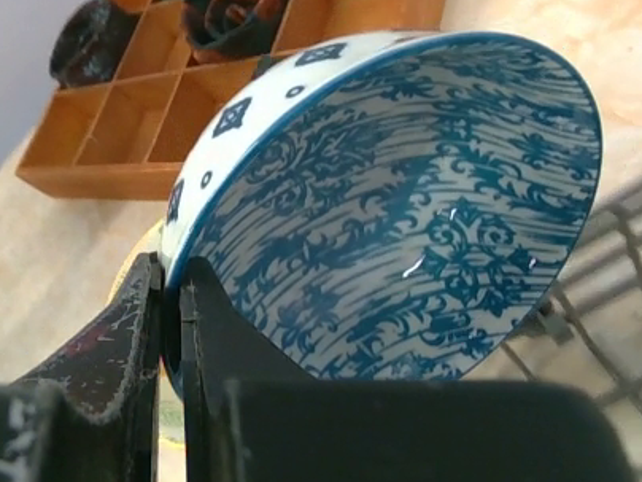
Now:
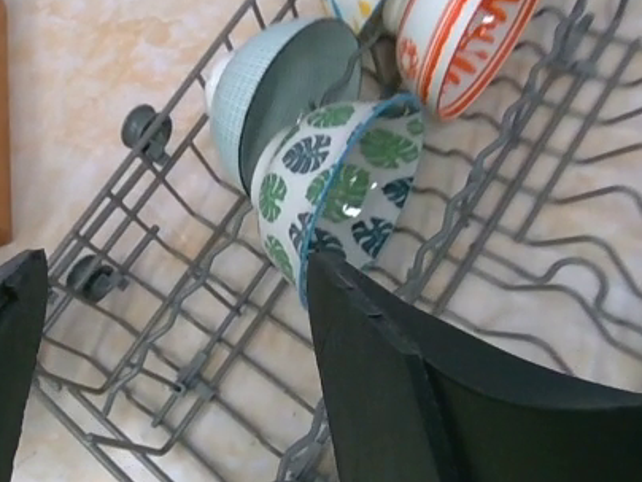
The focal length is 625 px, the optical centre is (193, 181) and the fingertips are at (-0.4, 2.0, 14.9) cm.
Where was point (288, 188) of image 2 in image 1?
out of view
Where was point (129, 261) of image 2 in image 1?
[586, 306]
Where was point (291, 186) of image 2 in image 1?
out of view
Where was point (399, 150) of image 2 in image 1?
out of view
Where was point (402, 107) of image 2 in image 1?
out of view
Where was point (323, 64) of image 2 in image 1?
out of view
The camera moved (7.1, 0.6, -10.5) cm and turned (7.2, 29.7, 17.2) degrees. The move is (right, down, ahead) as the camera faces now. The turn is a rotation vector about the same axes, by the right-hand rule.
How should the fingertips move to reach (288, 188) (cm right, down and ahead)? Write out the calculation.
Match in image 1: out of view, so can't triangulate
Estimated depth: about 29.0 cm
Right of the camera = (x - centre x) * depth / focal length = (288 - 193) * 29.0 / 625 = 4.4 cm
Down from the camera = (y - centre y) * depth / focal length = (188 - 181) * 29.0 / 625 = 0.3 cm
Offset = (right, down, depth) - fingertips = (4.4, 0.3, 29.0) - (-0.4, 2.0, 14.9) = (4.8, -1.7, 14.1) cm
Between the fingers? no
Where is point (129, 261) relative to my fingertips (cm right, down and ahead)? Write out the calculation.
Match in image 1: (586, 306)
Lens distortion: small
With the camera's turn undone = (586, 306) rotated by (-7.2, -29.7, -17.2) degrees = (254, 301)
Shift in x = 254 - 129 = 125 px
Pixels from centre = 254 - 193 = 61 px
Depth = (focal length * move right - pixels from centre * move ahead) / shift = (625 * 7.1 - 61 * (-10.5)) / 125 = (4437.5 - (-640.5)) / 125 = 5078 / 125 = 40.6 cm
Right of the camera = (x - centre x) * depth / focal length = (129 - 193) * 40.6 / 625 = -4.2 cm
Down from the camera = (y - centre y) * depth / focal length = (261 - 181) * 40.6 / 625 = 5.2 cm
Offset = (right, down, depth) - fingertips = (-4.2, 5.2, 40.6) - (-0.4, 2.0, 14.9) = (-3.8, 3.2, 25.7) cm
Between the fingers? no
